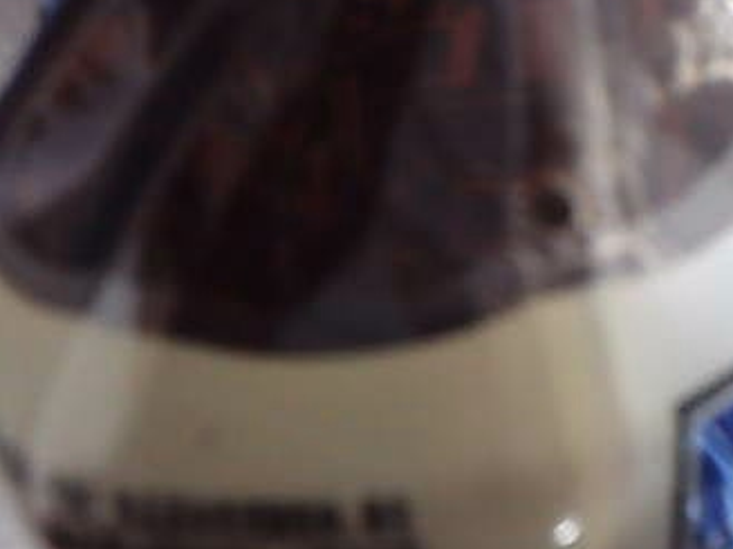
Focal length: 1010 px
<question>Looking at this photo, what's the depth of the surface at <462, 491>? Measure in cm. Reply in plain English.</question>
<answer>The picture puts the surface at <462, 491> at a depth of 10.3 cm.</answer>
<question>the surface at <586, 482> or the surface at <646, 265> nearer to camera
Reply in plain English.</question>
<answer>Of the surface at <586, 482> and the surface at <646, 265>, the shallower in depth is the surface at <586, 482>.</answer>
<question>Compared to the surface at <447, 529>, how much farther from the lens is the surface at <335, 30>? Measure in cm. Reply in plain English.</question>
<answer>Taking the surface at <447, 529> as the reference, the surface at <335, 30> is farther away by 9.9 cm.</answer>
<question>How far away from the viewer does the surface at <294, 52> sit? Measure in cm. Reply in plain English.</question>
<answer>The surface at <294, 52> appears at a camera distance of 17.7 cm.</answer>
